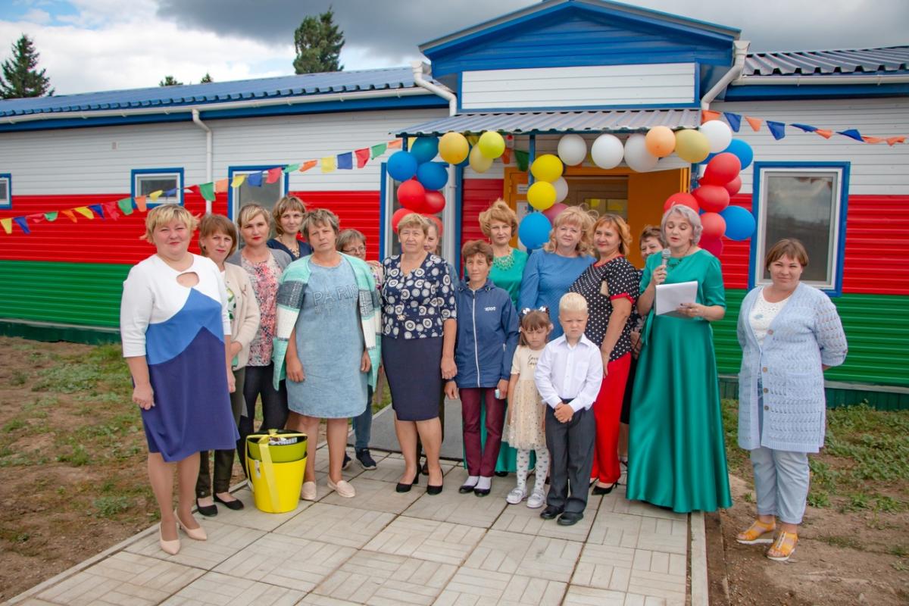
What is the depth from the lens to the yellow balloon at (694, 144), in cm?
569.9
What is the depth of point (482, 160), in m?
6.691
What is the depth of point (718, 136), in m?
5.852
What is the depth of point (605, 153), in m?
6.188
